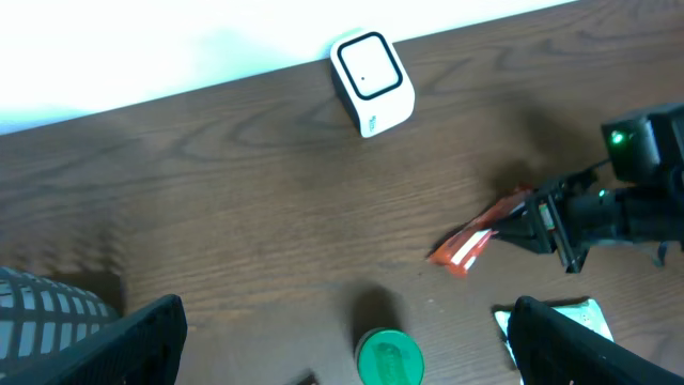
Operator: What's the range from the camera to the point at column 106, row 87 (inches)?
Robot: I'd say 19.5 inches.
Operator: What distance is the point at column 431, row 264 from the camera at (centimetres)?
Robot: I'd say 45.7 centimetres.
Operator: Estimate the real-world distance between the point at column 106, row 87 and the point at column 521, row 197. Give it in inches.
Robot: Somewhere around 23.8 inches.
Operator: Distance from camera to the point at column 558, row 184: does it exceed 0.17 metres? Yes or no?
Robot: Yes
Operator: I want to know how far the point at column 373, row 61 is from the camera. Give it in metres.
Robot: 0.473 metres, roughly.
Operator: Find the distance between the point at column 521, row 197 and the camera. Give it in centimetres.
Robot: Roughly 47.2 centimetres from the viewpoint.
